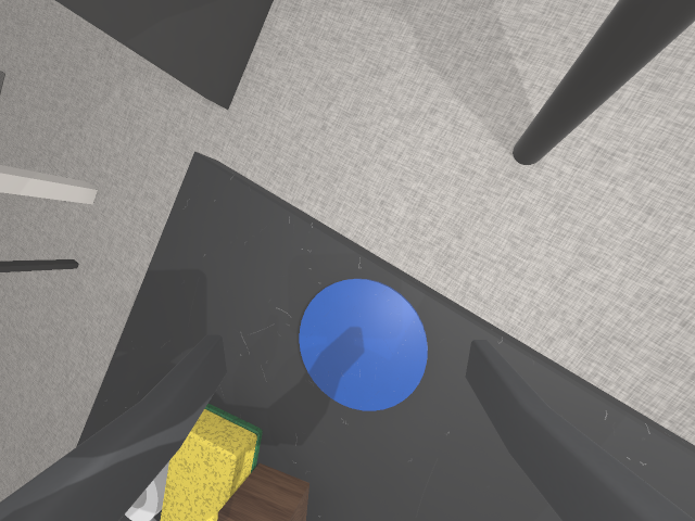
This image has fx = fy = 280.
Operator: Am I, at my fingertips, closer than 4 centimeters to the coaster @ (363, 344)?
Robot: No.
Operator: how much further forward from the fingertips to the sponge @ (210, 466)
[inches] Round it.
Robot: 2 inches.
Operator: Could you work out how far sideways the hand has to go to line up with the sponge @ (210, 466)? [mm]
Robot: 97 millimeters left.
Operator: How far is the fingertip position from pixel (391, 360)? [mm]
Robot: 93 millimeters.
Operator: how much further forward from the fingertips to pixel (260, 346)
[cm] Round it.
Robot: 10 centimeters.
